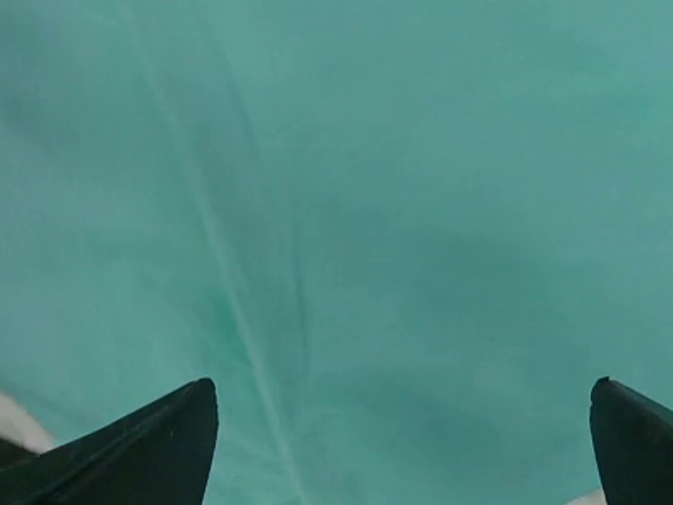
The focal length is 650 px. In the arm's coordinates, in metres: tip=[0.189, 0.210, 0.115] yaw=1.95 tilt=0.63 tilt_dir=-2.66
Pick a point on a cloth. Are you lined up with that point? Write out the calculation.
Cloth: pixel (403, 176)
Where the gripper would land, going straight down: (426, 293)
Offset right in the picture ≈ -0.009 m
Offset up in the picture ≈ 0.045 m
Picture right, in the arm's axes = (cos(yaw), sin(yaw)) = (cos(1.95), sin(1.95)) = (-0.370, 0.929)
Picture up, in the arm's axes = (-sin(yaw), cos(yaw)) = (-0.929, -0.370)
Move = offset right × picture right + offset up × picture up = -0.009 × (-0.370, 0.929) + 0.045 × (-0.929, -0.370) = (-0.038, -0.025) m
Goal = tip + move = (0.189, 0.210) + (-0.038, -0.025) = (0.151, 0.185) m
Length of the move = √((-0.038)² + (-0.025)²) = 0.045 m
Lined up (within 0.02 m)? 0.045 ≥ 0.02, so no
